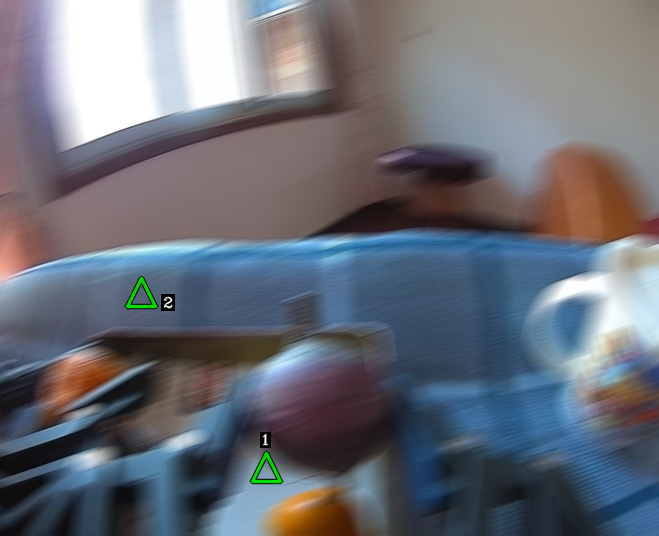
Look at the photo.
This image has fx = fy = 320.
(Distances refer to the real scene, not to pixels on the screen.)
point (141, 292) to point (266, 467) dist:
0.175 meters.
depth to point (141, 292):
0.226 meters.
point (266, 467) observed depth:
0.137 meters.
